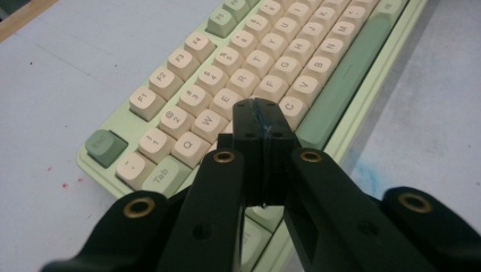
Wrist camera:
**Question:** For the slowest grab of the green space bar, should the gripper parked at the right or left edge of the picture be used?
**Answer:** left

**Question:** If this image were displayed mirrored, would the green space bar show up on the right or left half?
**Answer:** left

